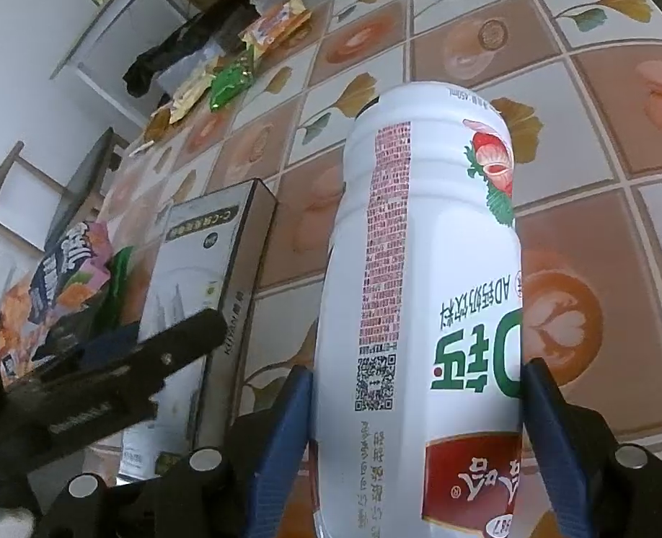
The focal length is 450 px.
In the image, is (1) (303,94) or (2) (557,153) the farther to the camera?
(1) (303,94)

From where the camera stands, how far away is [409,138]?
12.4cm

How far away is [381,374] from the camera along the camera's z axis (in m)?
0.103

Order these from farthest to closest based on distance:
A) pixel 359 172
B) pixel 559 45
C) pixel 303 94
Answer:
pixel 303 94 > pixel 559 45 > pixel 359 172

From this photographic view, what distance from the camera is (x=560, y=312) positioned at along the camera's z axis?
0.458 ft

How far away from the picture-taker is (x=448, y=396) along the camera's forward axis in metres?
0.097

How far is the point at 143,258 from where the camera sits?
0.402 m

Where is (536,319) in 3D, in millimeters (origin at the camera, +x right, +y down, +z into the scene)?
(72, 18, 144)

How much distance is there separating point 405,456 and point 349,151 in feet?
0.305

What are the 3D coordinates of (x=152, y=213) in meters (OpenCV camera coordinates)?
(-0.193, -0.057, 0.446)

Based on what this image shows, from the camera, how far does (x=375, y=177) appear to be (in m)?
0.125

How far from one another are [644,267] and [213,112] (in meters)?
0.469

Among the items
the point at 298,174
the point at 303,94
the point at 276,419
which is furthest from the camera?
the point at 303,94

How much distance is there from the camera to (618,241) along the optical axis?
0.136m

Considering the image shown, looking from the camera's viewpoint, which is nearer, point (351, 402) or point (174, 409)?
point (351, 402)

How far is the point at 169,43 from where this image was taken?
135.4 centimetres

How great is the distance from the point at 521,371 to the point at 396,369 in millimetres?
35

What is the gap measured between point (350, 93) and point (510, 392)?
0.871 feet

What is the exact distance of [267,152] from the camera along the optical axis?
33.9cm

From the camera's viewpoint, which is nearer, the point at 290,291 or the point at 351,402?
the point at 351,402

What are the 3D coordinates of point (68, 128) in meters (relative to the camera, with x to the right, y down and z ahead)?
(-1.172, -0.587, 1.625)

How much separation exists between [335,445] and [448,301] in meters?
0.045

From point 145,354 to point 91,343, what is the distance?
116 millimetres
